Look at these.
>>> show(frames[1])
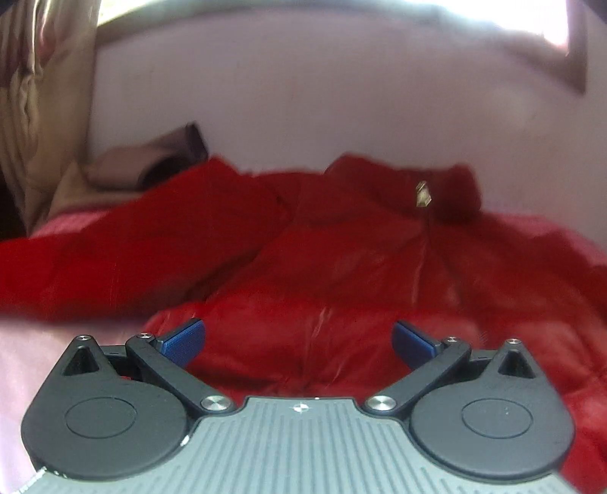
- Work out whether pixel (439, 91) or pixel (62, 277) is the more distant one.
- Pixel (439, 91)
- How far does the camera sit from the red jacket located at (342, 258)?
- 254 millimeters
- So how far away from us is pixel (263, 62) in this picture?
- 403 millimeters
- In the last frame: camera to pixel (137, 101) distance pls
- 459 millimeters
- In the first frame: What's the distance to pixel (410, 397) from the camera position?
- 63 millimeters
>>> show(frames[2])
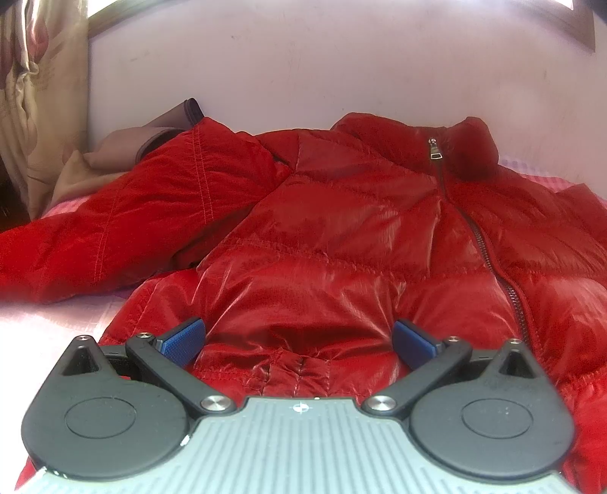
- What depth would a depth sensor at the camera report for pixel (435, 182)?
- 267 millimeters
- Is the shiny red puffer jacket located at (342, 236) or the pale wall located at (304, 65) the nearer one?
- The shiny red puffer jacket
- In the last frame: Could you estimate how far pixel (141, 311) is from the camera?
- 156 millimeters
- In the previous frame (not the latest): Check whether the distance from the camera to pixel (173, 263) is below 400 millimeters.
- Yes
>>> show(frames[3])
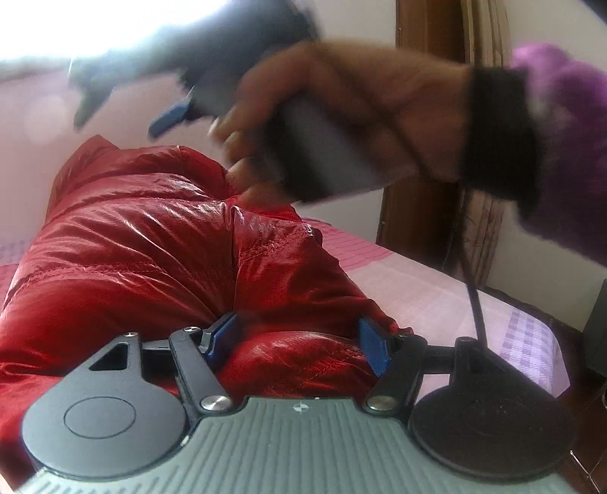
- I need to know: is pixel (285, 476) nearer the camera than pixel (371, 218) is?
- Yes
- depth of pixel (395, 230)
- 934 millimeters
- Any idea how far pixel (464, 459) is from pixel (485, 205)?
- 1290 millimeters
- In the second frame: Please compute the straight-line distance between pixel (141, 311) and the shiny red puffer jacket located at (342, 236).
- 146 millimeters
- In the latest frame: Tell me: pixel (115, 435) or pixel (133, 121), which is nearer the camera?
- Pixel (115, 435)
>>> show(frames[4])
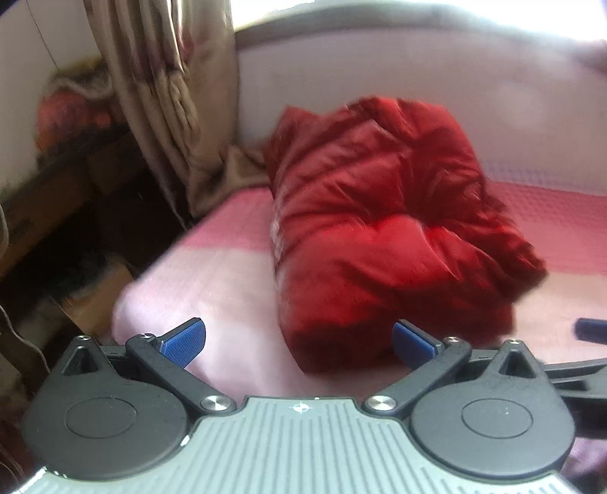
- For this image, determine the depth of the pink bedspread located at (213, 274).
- 447 millimeters
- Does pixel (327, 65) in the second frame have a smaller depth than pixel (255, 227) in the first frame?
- No
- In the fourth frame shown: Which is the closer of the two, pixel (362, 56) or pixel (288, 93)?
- Pixel (362, 56)
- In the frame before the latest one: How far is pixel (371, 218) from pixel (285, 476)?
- 839 millimeters
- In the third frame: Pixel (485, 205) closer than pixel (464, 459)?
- No
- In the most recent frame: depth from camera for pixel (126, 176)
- 769 millimeters
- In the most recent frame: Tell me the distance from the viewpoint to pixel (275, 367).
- 288 millimeters
